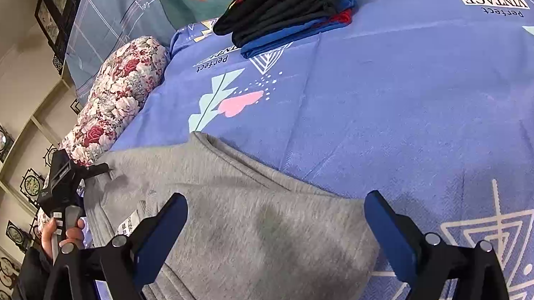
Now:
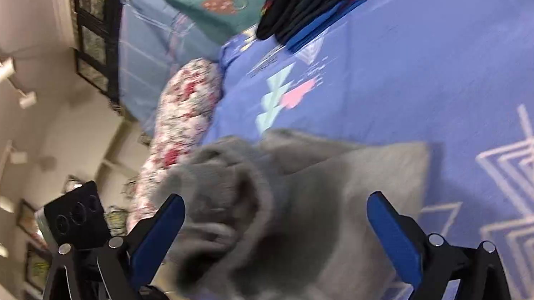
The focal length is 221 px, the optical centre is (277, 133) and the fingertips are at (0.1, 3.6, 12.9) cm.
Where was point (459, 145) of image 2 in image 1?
[420, 208]
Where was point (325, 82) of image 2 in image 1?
[273, 99]
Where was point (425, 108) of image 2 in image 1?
[387, 158]
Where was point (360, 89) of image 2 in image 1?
[314, 116]
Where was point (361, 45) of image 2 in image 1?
[326, 69]
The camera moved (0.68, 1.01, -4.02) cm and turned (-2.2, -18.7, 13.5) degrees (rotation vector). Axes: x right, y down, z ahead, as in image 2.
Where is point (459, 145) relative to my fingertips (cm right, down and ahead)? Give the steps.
Match in image 1: (420, 208)
Lens distortion: too large to triangulate
Depth by eye ≈ 12.9 cm
Right of the camera ≈ 14.2 cm
Down from the camera ≈ 0.9 cm
Offset = (right, down, depth) − fingertips = (14.2, 0.9, 12.9) − (0.1, 3.6, 12.9) = (14.1, -2.7, 0.0) cm
Between the fingers? no
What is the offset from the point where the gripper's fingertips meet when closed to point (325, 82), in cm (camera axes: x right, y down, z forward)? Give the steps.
Match in image 1: (273, 99)
Lens distortion: small
Without the rotation = (273, 99) rotated by (2.2, 18.7, -13.5) degrees = (337, 82)
Shift in x = 337 − 325 = 12 px
Pixels from centre = 337 − 277 = 60 px
Depth = (focal length × move right − pixels from centre × move ahead) / shift = (221 × 0.68 − 60 × (-4.02)) / 12 = (150.28 − (-241.2)) / 12 = 391.48 / 12 = 32.6 cm
Right of the camera ≈ 7.2 cm
Down from the camera ≈ -7.8 cm
Offset = (right, down, depth) − fingertips = (7.2, -7.8, 32.6) − (0.1, 3.6, 12.9) = (7.1, -11.4, 19.7) cm
Between the fingers? no
